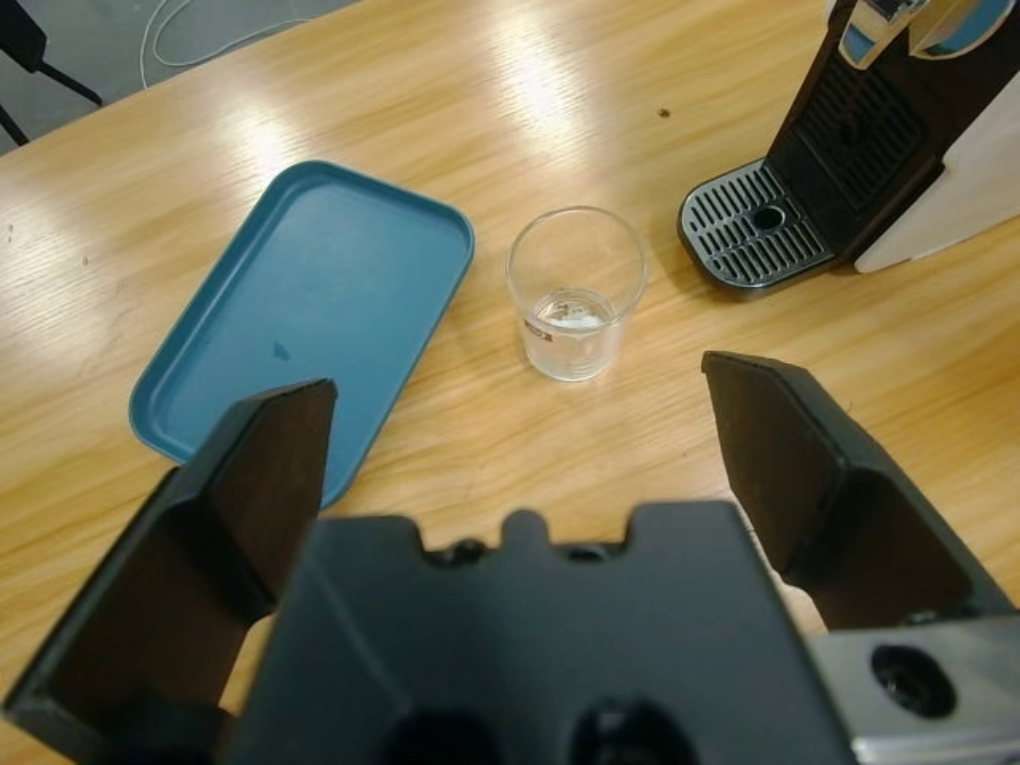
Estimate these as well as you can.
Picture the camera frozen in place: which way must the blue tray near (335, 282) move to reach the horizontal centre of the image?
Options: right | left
right
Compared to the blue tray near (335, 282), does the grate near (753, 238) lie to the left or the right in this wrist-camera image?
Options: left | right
right
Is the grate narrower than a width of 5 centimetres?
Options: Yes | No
No
